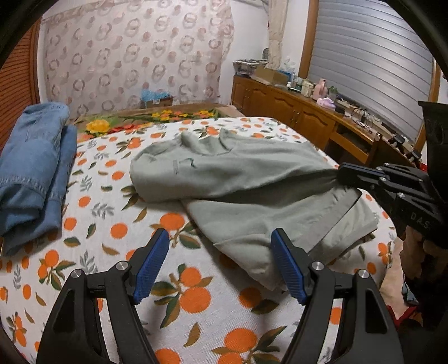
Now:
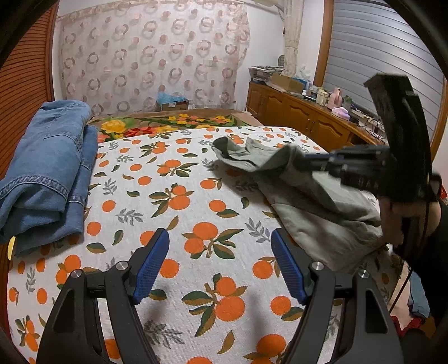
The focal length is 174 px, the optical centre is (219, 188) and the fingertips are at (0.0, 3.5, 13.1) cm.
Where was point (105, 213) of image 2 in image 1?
[80, 209]
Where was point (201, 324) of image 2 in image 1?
[166, 315]
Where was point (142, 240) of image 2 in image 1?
[113, 233]
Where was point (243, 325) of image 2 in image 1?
[209, 317]
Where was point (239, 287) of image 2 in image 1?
[204, 278]
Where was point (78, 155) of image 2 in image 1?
[55, 154]
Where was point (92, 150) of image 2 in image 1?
[71, 149]
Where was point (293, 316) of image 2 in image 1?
[264, 309]
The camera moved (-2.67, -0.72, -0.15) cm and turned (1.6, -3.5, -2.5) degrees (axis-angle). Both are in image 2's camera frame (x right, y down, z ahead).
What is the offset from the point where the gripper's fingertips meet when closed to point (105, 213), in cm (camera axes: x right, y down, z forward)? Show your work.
Match in image 1: (80, 209)
Lens distortion: too large to triangulate
Depth ~ 18.2 cm
Right of the camera ~ -14.3 cm
Down from the camera ~ 3.2 cm
From the fingertips = (right, down, depth) - fingertips = (-14.3, 3.2, 18.2) - (0.0, 3.5, 13.1) = (-14.3, -0.3, 5.1) cm
Is that point where the fingertips would close? no
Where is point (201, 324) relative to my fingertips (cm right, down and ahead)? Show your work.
Match in image 1: (166, 315)
Lens distortion: too large to triangulate
Depth ~ 11.1 cm
Right of the camera ~ -1.5 cm
Down from the camera ~ 11.3 cm
From the fingertips = (right, down, depth) - fingertips = (-1.5, 11.3, 11.1) - (0.0, 3.5, 13.1) = (-1.5, 7.8, -2.0) cm
Is that point where the fingertips would close? no
